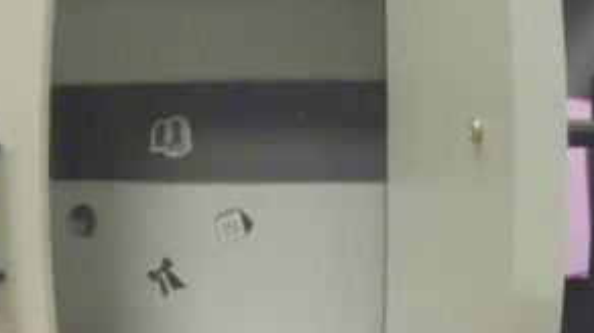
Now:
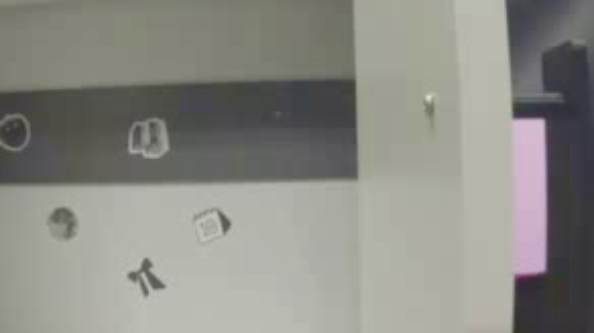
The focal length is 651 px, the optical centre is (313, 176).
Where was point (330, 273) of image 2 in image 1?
[352, 276]
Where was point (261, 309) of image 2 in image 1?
[281, 311]
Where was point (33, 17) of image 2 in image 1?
[56, 12]
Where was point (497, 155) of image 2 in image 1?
[549, 186]
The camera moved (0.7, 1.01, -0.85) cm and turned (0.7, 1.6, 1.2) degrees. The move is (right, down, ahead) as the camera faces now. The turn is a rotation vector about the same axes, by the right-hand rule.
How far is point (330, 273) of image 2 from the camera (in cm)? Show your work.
Same point in image 1: (352, 276)
Lens distortion: too large to triangulate
Estimated depth ≈ 71.1 cm
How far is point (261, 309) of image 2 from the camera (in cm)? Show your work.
Same point in image 1: (281, 311)
Lens distortion: too large to triangulate
Estimated depth ≈ 71.4 cm
